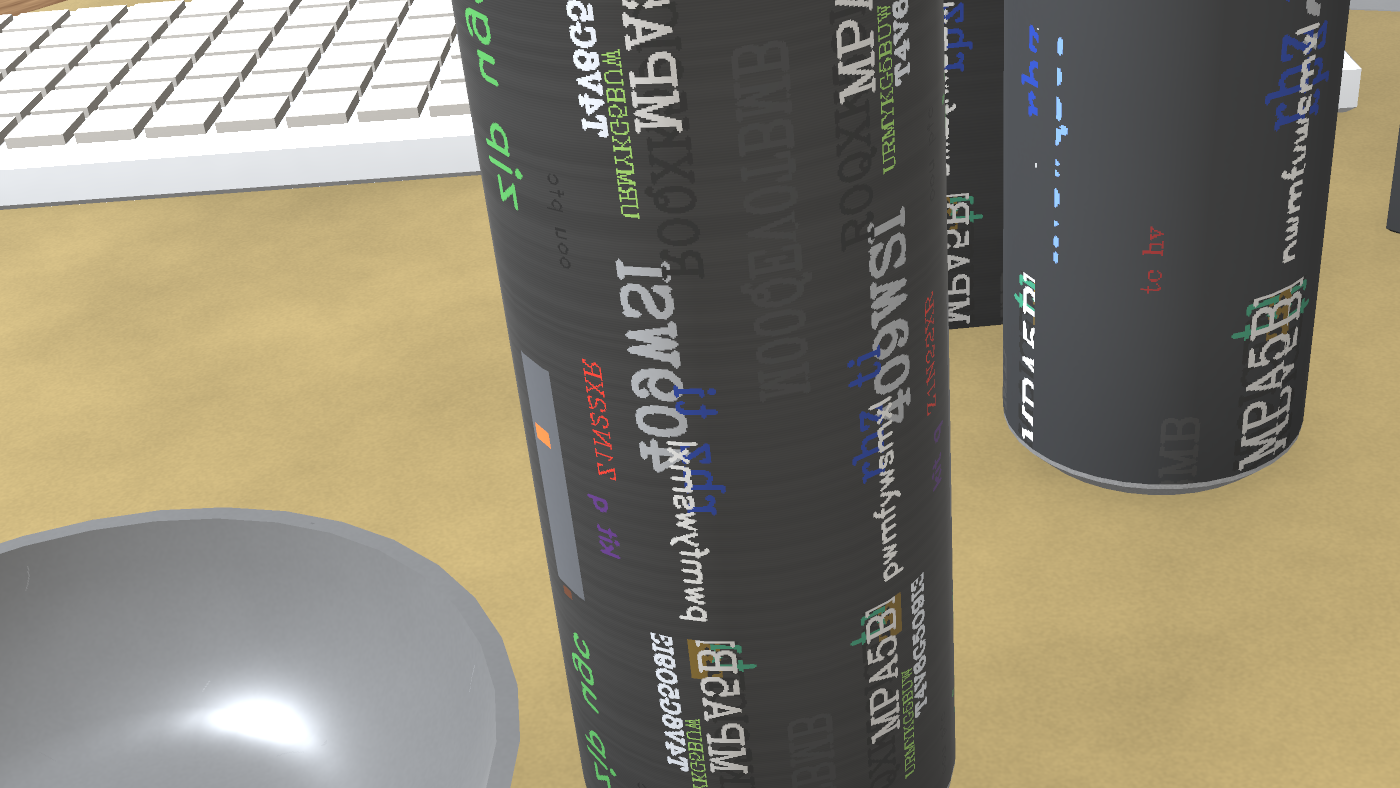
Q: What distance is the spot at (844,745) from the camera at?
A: 20.8 centimeters
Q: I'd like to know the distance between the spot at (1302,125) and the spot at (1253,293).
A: 2.8 centimeters
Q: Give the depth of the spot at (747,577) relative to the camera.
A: 19.2 centimeters
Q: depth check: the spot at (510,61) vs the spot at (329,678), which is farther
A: The spot at (329,678)
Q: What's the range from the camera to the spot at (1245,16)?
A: 24.4 centimeters
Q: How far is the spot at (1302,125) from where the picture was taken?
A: 25.7 centimeters
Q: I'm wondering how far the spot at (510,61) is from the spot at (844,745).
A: 9.4 centimeters
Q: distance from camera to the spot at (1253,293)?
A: 26.9 centimeters
